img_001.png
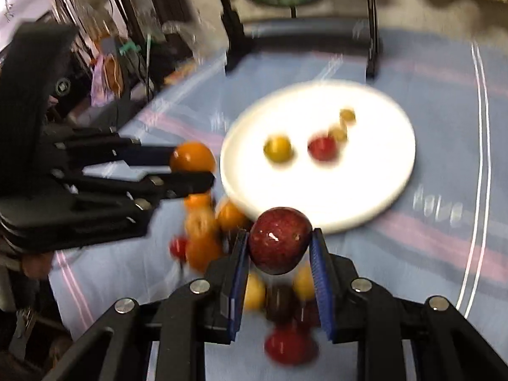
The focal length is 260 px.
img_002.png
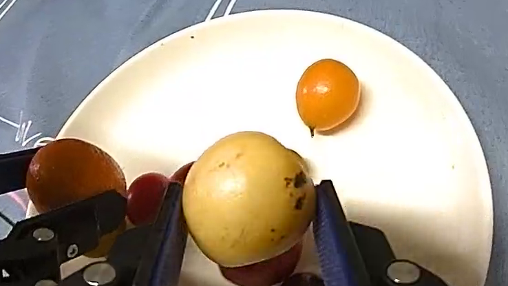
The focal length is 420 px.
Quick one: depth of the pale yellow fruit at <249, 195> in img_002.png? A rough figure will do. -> Around 10 cm.
